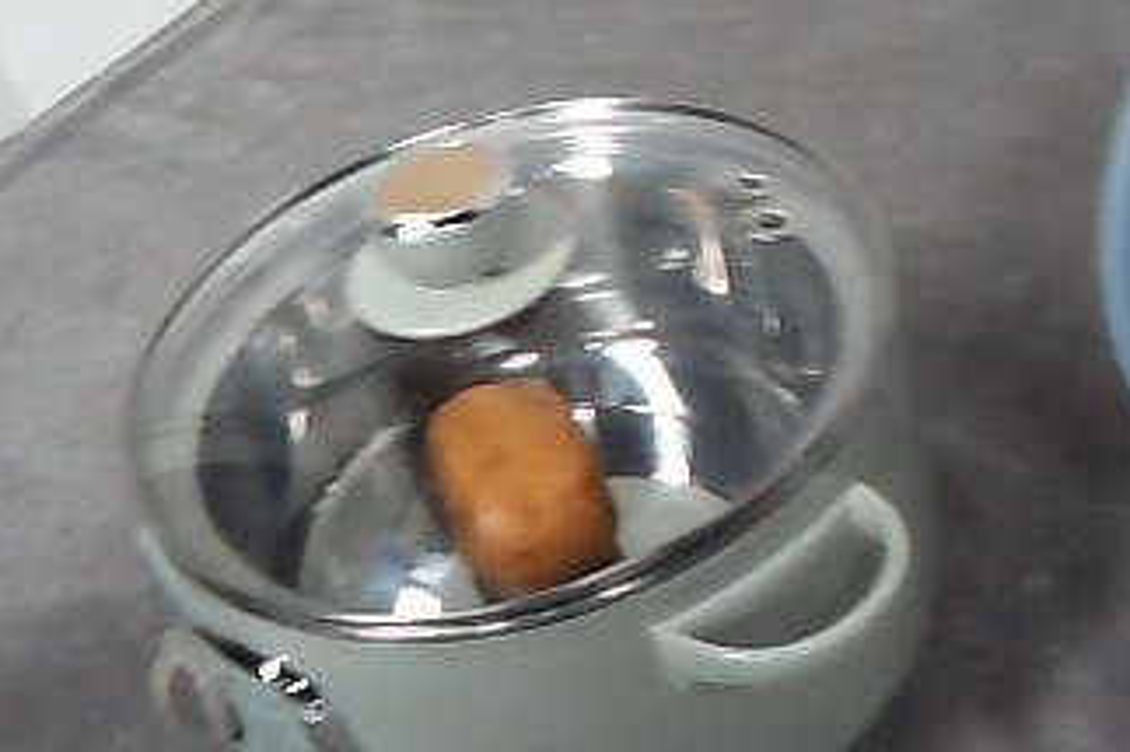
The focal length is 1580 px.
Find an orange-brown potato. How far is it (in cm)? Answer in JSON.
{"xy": [516, 470], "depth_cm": 49.2}
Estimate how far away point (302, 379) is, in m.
0.54
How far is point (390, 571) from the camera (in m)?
0.54
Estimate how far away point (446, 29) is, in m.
0.93
